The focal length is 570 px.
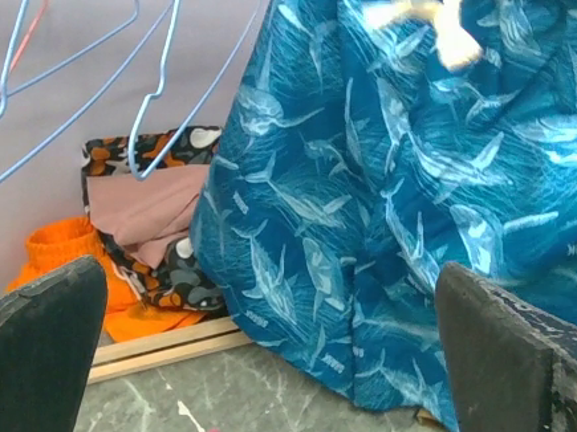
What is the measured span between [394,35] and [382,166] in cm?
9.9

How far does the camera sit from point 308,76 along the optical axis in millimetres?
482

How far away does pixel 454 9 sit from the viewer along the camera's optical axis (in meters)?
0.366

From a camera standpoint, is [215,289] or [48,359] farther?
[215,289]

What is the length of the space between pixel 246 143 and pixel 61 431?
43.5 cm

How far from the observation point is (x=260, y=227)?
0.578 meters

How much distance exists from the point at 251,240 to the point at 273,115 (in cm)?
14.0

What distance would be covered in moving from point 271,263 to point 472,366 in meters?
0.473

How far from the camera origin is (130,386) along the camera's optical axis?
0.655 m

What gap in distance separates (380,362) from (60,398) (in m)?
0.498

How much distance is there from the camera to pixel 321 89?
0.485 meters

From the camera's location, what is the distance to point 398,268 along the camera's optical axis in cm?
52.1

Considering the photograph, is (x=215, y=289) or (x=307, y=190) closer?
(x=307, y=190)

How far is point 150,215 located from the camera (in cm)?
71.9

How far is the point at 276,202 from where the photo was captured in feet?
1.834

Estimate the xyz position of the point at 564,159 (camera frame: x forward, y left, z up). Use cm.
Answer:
(35.2, -17.1, 3.5)

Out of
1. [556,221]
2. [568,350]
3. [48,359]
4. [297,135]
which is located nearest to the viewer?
[568,350]

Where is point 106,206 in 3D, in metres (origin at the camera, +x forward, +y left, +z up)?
(0.730, 0.231, 0.013)

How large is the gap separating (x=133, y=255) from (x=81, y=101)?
0.207 metres

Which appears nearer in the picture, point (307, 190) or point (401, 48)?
point (401, 48)

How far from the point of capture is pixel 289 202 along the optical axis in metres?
0.555

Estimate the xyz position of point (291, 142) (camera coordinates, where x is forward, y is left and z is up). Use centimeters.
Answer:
(52.2, -0.2, 6.7)

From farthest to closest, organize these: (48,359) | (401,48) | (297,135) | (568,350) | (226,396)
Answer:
(226,396) → (297,135) → (401,48) → (48,359) → (568,350)
